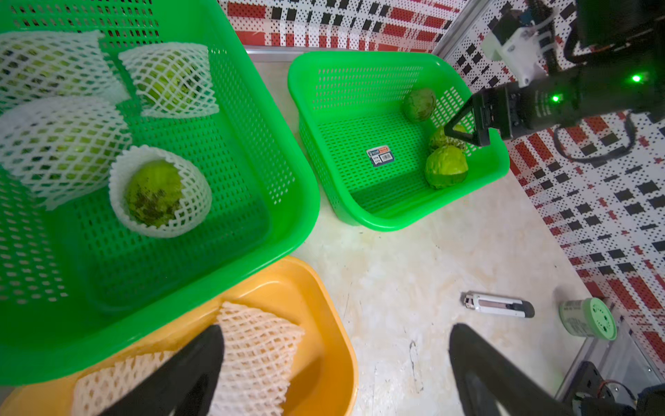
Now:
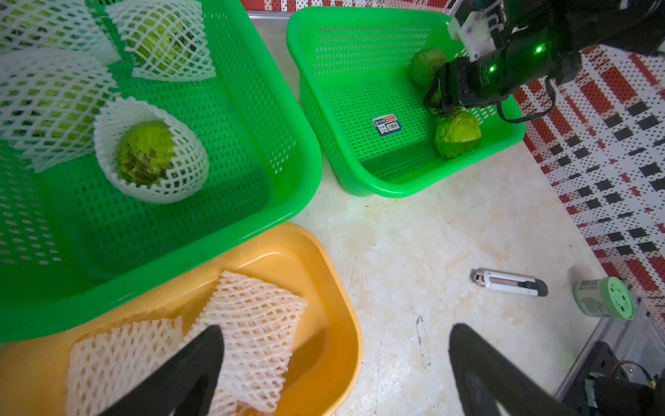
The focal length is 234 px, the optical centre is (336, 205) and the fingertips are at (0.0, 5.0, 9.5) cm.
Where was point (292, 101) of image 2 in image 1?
[292, 141]
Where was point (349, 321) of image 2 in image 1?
[345, 348]
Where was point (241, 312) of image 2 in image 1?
[241, 343]
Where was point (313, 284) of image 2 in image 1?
[310, 312]
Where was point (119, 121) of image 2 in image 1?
[131, 165]
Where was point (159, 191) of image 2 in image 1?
[166, 230]
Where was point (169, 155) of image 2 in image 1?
[176, 194]
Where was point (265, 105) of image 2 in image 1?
[266, 142]
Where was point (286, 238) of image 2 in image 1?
[284, 268]
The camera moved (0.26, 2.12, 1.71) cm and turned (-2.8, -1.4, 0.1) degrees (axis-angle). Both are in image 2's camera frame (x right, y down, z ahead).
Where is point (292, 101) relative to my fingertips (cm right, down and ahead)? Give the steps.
Same point in image 1: (292, 141)
Lens distortion: small, but non-square pixels can throw off triangulation
Estimated depth ≈ 24.6 cm
Right of the camera ≈ -4.6 cm
Down from the camera ≈ -10.3 cm
From the fingertips = (right, down, depth) − fingertips = (-4.6, -10.3, 24.6) − (0.0, 5.0, 9.5) = (-4.6, -15.3, 15.1) cm
Would closing now pinch that exact spot? no
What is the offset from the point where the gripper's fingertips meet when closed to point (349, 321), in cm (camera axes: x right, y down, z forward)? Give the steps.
Same point in image 1: (345, 348)
Lens distortion: small, but non-square pixels can throw off triangulation
Estimated depth ≈ 23.3 cm
Right of the camera ≈ 1.4 cm
Down from the camera ≈ 10.8 cm
From the fingertips = (right, down, depth) − fingertips = (1.4, 10.8, 23.3) − (0.0, 5.0, 9.5) = (1.4, 5.8, 13.8) cm
Would closing now pinch that exact spot? no
